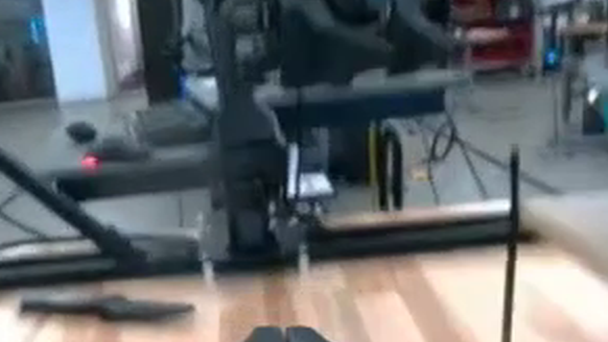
Based on this photo, what's the distance between the point at (132, 249) and the point at (469, 320)? Measure in centimeters.
Answer: 37.6 centimetres
which one is more distant the point at (255, 292) or the point at (170, 180)
Answer: The point at (170, 180)
please estimate depth for the point at (464, 301)
Measure in centimeters.
Answer: 65.1 centimetres
Need to know if the point at (469, 320) is further from the camera than the point at (349, 255). Reply YES or NO.
Answer: NO
In the actual world, the point at (349, 255) is how far from the point at (556, 30)? Measure in centimeters.
Answer: 422.0 centimetres
What's the distance from my viewpoint to the point at (132, 249)? Measure in centimeters.
Answer: 76.3 centimetres
How far does the point at (556, 30) lie from the point of view of this shot? Measure in centimeters.
Answer: 460.3 centimetres
I need the actual distance from the point at (464, 301) to the point at (255, 292), not the on-screen one. Measure in centimeters.
Answer: 20.5 centimetres
